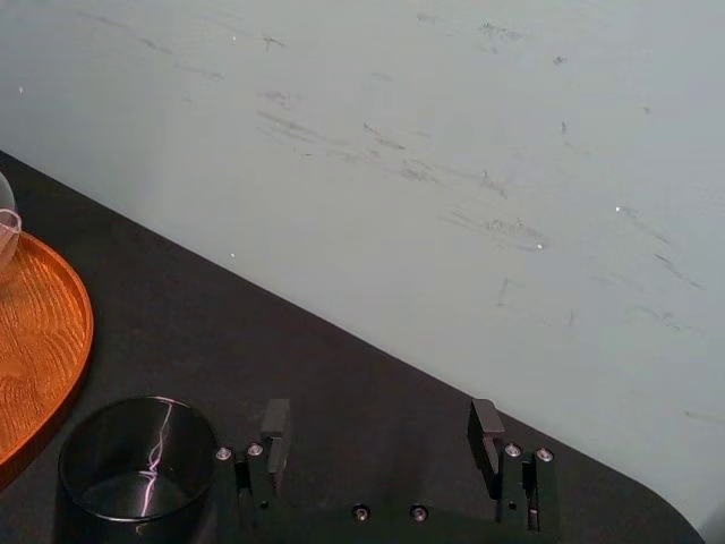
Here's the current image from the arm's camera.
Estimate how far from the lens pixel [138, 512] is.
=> 227 mm
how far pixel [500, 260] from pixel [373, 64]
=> 192 mm
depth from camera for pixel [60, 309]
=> 323 mm
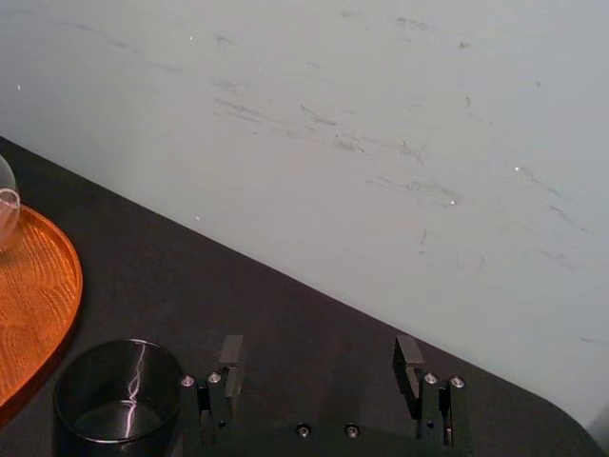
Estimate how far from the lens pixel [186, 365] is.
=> 292 mm
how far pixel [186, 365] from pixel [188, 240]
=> 183 mm
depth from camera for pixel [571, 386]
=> 390 mm
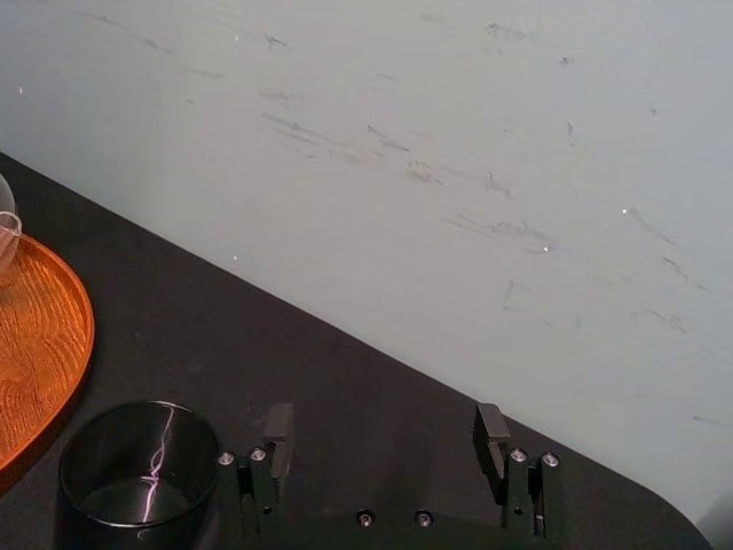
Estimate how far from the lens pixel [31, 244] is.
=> 357 mm
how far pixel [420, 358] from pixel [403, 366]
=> 20 mm
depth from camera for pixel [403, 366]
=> 424 mm
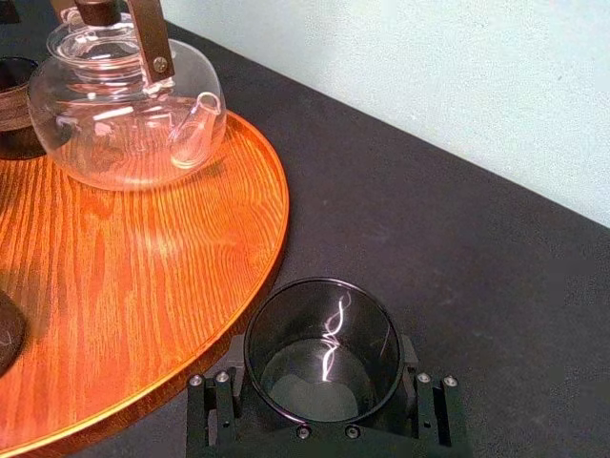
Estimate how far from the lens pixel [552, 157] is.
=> 298 mm
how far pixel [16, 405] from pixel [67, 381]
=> 22 mm
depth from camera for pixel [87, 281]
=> 234 mm
